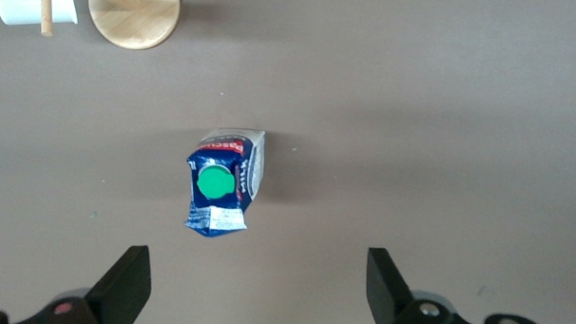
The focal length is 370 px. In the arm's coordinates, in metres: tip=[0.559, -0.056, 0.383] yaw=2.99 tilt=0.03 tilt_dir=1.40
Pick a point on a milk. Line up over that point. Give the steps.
Milk: pixel (220, 192)
Where the gripper would land: (275, 141)
Offset right in the picture ≈ -0.051 m
Offset up in the picture ≈ -0.020 m
Picture right, in the arm's axes = (cos(yaw), sin(yaw)) = (cos(2.99), sin(2.99)) = (-0.989, 0.151)
Picture up, in the arm's axes = (-sin(yaw), cos(yaw)) = (-0.151, -0.989)
Move = offset right × picture right + offset up × picture up = -0.051 × (-0.989, 0.151) + (-0.020) × (-0.151, -0.989) = (0.053, 0.012) m
Goal = tip + move = (0.559, -0.056) + (0.053, 0.012) = (0.612, -0.044) m
Length of the move = √(0.053² + 0.012²) = 0.054 m
Lined up already (within 0.02 m)? 0.054 ≥ 0.02, so no
